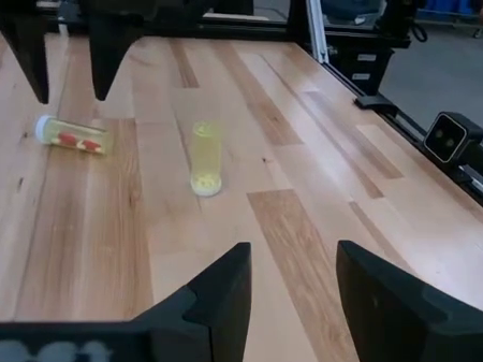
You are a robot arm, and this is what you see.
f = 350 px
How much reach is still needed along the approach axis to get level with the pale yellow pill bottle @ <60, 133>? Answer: The pale yellow pill bottle @ <60, 133> is 22 cm ahead.
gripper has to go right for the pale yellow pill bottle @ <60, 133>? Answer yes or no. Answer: no
